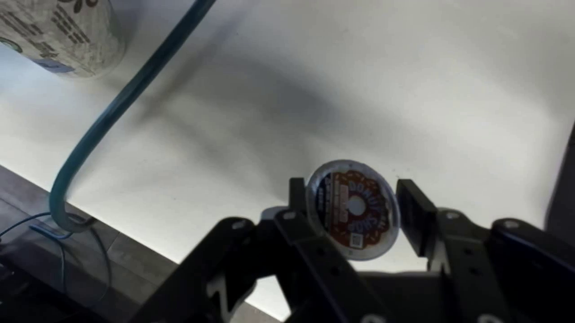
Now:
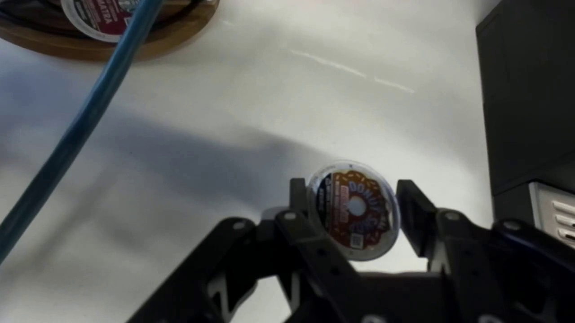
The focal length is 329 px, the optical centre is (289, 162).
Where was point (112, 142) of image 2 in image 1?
[221, 21]
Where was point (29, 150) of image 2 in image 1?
[161, 16]
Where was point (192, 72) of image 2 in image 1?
out of view
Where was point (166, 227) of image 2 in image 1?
[252, 99]
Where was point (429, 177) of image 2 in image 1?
[502, 112]
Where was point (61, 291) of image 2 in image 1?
[174, 125]
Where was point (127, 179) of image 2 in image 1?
[229, 54]
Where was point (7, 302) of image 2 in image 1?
[139, 122]
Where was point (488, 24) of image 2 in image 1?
out of view
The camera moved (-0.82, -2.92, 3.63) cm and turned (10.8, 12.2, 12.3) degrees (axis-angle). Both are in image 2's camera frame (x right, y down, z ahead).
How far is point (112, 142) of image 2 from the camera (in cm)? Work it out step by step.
Match in image 1: (221, 21)
Lens distortion: small
Corrected for the turn = (221, 21) rotated by (-10.8, -12.2, -12.3) degrees = (127, 107)
Disparity in y = 107 - 142 = -35 px
Pixels from centre = 107 - 162 = -55 px
Depth = (focal length · move down - pixels from centre · move ahead) / disparity = (329 · (-2.92) - (-55) · 3.63) / (-35) = (-960.68 - (-199.65)) / (-35) = -761.03 / (-35) = 21.7 cm
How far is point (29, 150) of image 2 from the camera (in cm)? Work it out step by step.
Match in image 1: (161, 16)
Lens distortion: small
Corrected for the turn = (161, 16) rotated by (-10.8, -12.2, -12.3) degrees = (58, 112)
Disparity in y = 112 - 150 = -38 px
Pixels from centre = 112 - 162 = -50 px
Depth = (focal length · move down - pixels from centre · move ahead) / disparity = (329 · (-2.92) - (-50) · 3.63) / (-38) = (-960.68 - (-181.5)) / (-38) = -779.18 / (-38) = 20.5 cm
